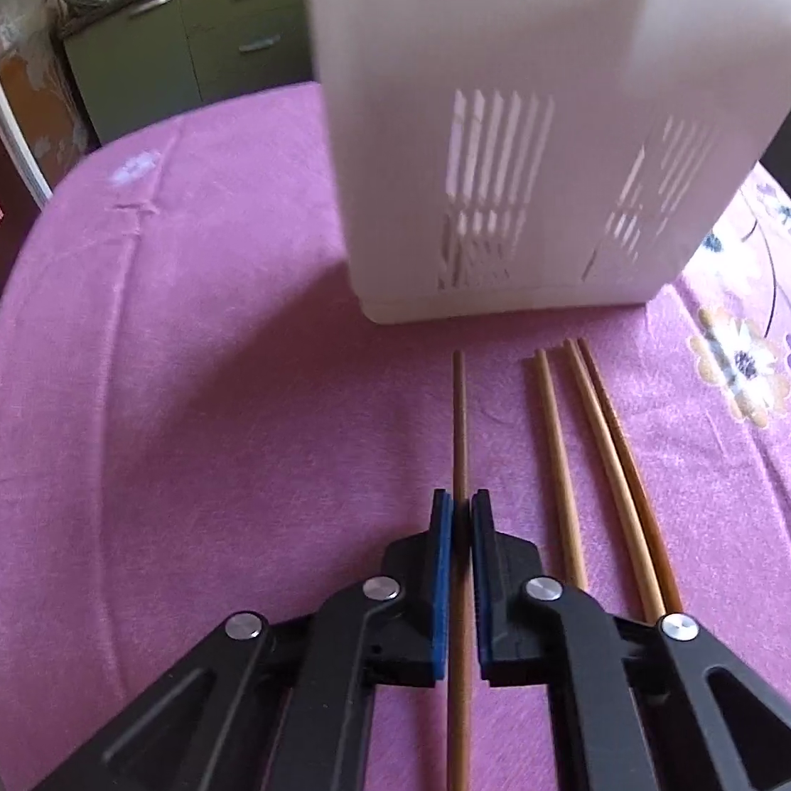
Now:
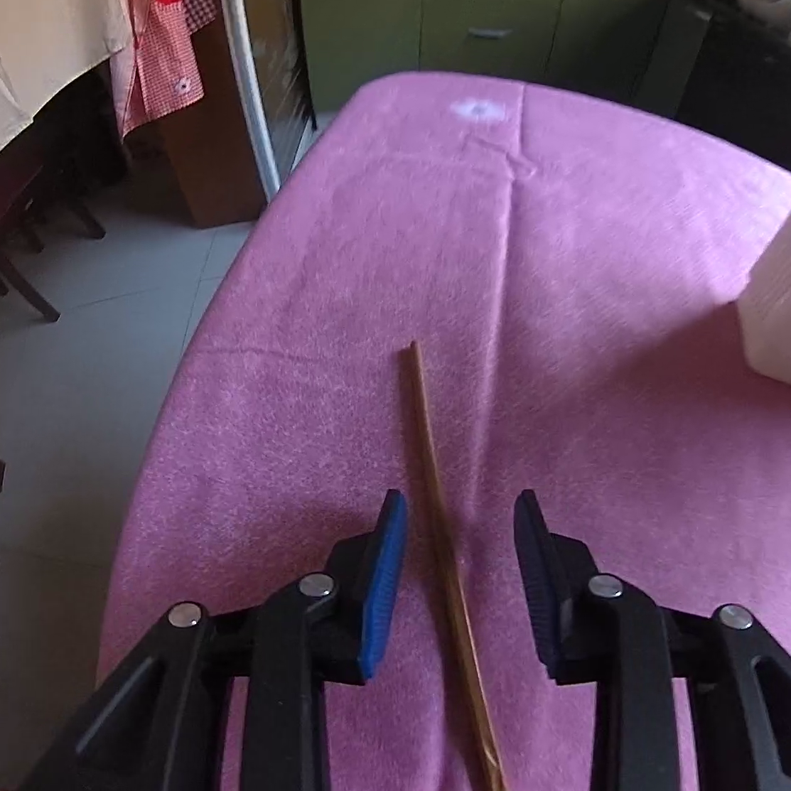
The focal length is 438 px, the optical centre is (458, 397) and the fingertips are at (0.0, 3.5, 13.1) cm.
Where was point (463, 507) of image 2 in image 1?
[95, 573]
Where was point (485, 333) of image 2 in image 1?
[94, 409]
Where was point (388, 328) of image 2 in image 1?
[40, 433]
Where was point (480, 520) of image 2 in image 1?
[106, 581]
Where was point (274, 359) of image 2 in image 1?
out of view
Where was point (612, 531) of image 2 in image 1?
[202, 569]
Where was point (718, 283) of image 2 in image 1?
[336, 240]
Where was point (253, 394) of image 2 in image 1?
out of view
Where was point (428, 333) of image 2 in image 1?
[61, 426]
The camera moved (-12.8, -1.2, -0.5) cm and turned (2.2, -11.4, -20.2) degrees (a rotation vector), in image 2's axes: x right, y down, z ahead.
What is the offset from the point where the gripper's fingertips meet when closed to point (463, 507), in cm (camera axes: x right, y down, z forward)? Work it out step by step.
In image 1: (95, 573)
Lens distortion: too large to triangulate
Depth ≈ 14.0 cm
Right of the camera = (x − centre x) × depth / focal length = (463 − 458) × 14.0 / 438 = 0.2 cm
Down from the camera = (y − centre y) × depth / focal length = (507 − 397) × 14.0 / 438 = 3.5 cm
From the fingertips = (right, down, depth) − fingertips = (0.2, 3.5, 14.0) − (0.0, 3.5, 13.1) = (0.2, 0.0, 0.9) cm
If I closed now, would that point be between the fingertips? maybe
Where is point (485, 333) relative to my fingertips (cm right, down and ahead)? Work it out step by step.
In image 1: (94, 409)
Lens distortion: too large to triangulate
Depth ≈ 17.0 cm
Right of the camera = (x − centre x) × depth / focal length = (485 − 458) × 17.0 / 438 = 1.0 cm
Down from the camera = (y − centre y) × depth / focal length = (333 − 397) × 17.0 / 438 = -2.5 cm
From the fingertips = (right, down, depth) − fingertips = (1.0, -2.5, 17.0) − (0.0, 3.5, 13.1) = (1.0, -6.0, 3.9) cm
If I closed now, would that point be between the fingertips? no
